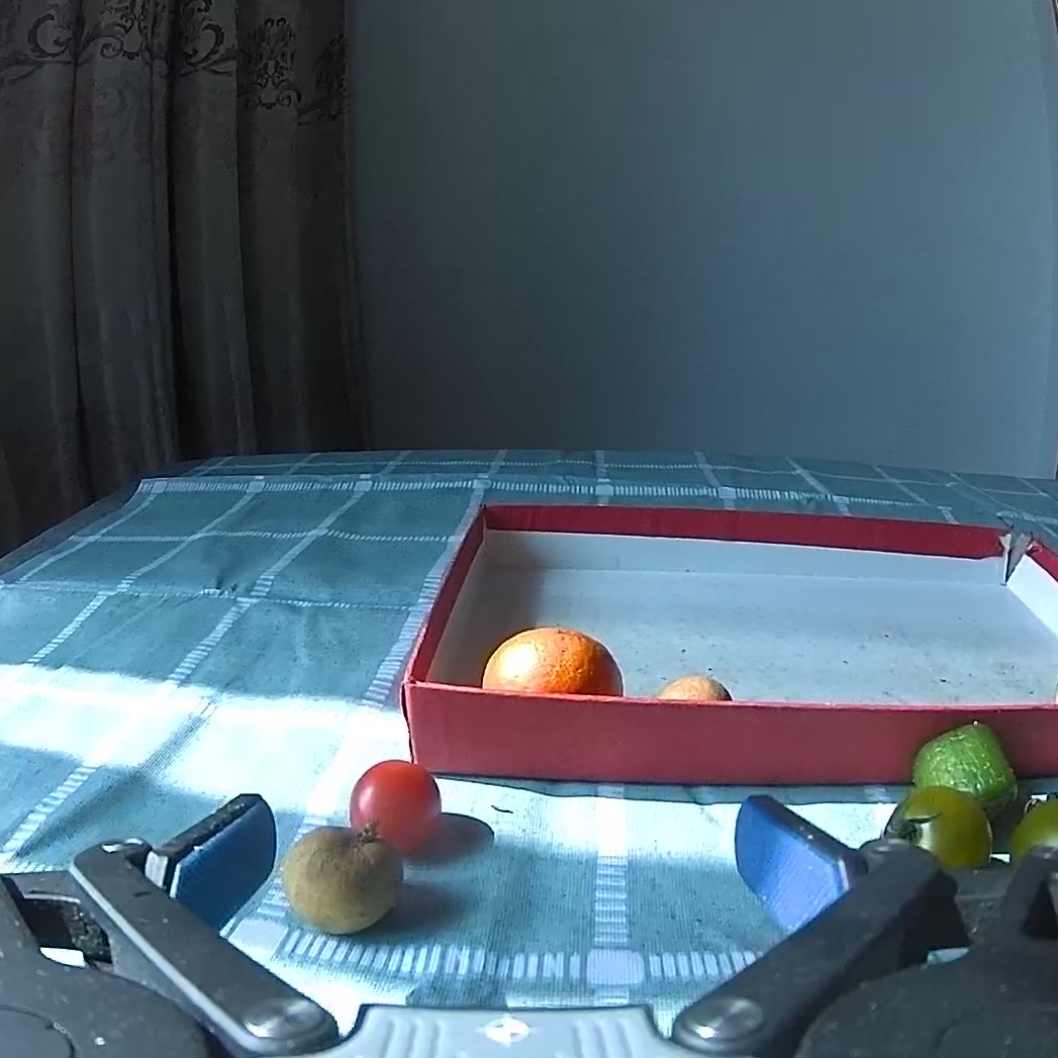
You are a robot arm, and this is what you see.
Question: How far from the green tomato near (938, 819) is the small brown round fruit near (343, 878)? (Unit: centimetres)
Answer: Best guess: 15.1 centimetres.

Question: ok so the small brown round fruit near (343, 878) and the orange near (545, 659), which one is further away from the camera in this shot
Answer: That's the orange.

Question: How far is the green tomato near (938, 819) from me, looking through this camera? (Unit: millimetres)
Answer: I'd say 168 millimetres.

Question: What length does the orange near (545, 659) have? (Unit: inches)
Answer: About 1.6 inches, I think.

